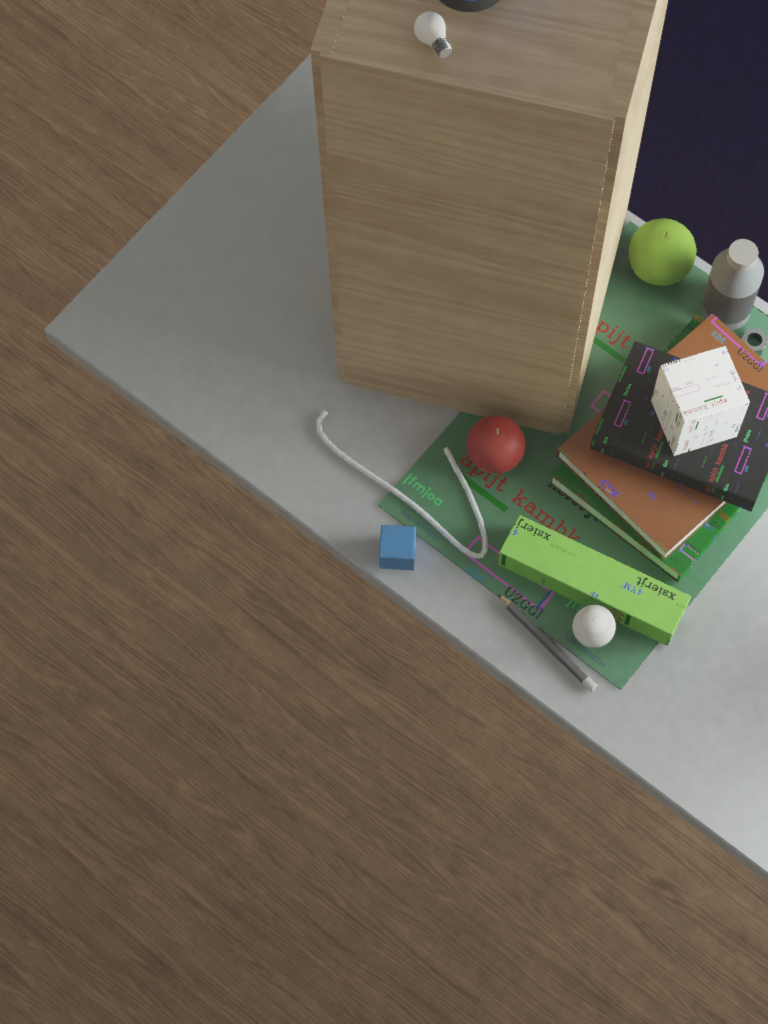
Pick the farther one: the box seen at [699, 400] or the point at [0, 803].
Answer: the point at [0, 803]
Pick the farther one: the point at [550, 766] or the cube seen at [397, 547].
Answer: the point at [550, 766]
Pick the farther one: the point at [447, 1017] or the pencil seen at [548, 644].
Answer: the point at [447, 1017]
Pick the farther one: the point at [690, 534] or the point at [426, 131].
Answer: the point at [690, 534]
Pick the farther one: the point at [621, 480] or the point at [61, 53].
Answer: the point at [61, 53]
